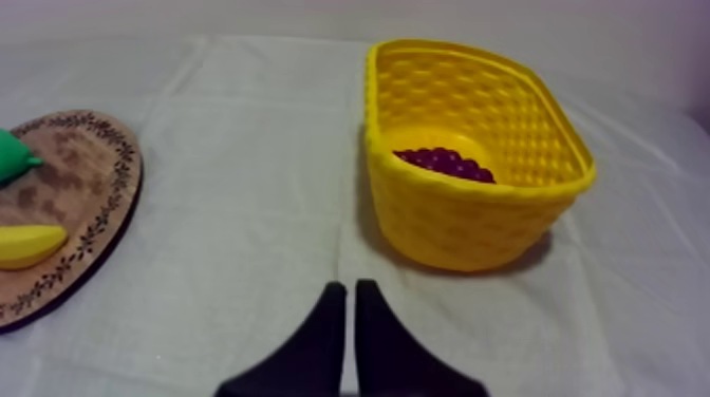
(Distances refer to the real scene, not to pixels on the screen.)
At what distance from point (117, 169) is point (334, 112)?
0.799ft

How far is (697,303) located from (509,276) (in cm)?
23.5

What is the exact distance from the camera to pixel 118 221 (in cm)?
30.3

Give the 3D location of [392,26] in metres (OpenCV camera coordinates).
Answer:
(0.040, -0.268, 0.597)

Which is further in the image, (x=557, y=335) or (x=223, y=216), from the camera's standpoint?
(x=223, y=216)

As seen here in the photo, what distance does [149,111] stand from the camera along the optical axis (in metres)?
0.430

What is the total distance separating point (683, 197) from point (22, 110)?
92.1cm

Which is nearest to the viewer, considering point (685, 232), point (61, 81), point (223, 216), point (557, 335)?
point (557, 335)

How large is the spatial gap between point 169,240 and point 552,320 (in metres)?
0.320

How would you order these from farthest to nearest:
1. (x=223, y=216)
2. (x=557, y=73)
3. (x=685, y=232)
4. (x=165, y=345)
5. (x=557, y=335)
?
(x=557, y=73) > (x=685, y=232) > (x=223, y=216) > (x=557, y=335) > (x=165, y=345)

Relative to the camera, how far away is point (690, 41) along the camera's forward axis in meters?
0.563

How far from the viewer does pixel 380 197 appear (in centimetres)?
28.6

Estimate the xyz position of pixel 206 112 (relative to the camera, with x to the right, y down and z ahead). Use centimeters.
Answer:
(-18.2, -10.0, 43.6)

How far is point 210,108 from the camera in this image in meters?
0.443

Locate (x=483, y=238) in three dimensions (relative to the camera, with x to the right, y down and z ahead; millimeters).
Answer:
(81, 27, 277)

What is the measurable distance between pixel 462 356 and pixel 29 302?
33.8 centimetres

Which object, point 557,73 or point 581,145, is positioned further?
point 557,73

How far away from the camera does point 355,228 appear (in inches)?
13.54

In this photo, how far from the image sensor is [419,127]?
1.469 feet

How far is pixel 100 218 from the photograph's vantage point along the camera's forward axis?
305mm

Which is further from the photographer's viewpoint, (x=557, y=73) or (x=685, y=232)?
(x=557, y=73)

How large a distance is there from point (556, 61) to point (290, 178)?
51.2 cm

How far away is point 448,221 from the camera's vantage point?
0.870 ft
